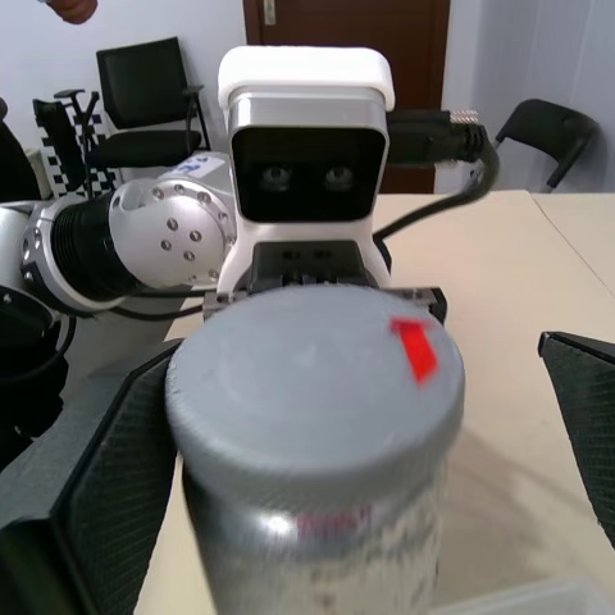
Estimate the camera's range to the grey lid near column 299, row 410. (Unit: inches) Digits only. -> 3.0
